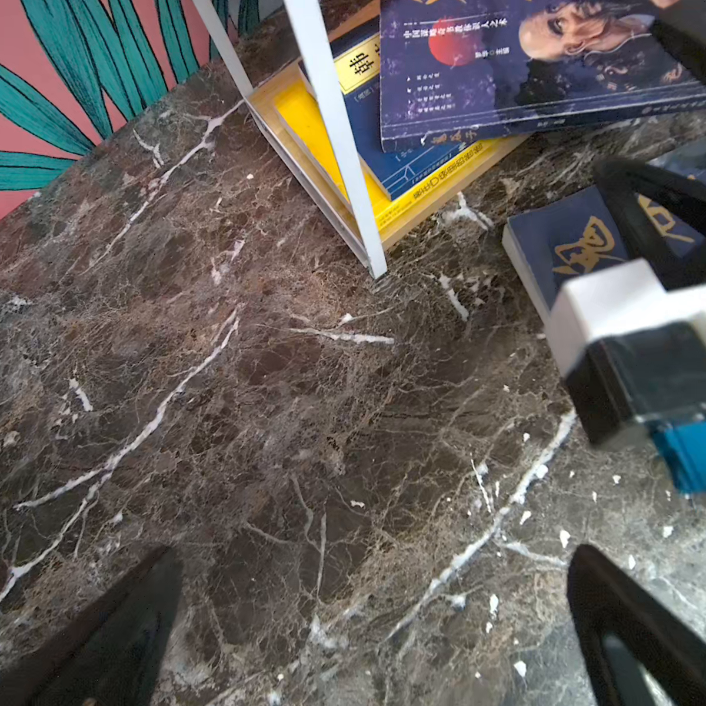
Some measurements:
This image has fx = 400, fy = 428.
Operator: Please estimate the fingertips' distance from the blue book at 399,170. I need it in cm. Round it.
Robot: 23 centimetres
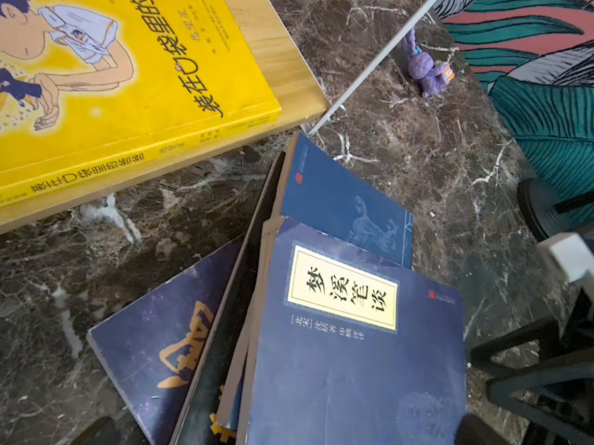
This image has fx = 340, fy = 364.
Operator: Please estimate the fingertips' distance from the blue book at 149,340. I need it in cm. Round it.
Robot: 11 centimetres
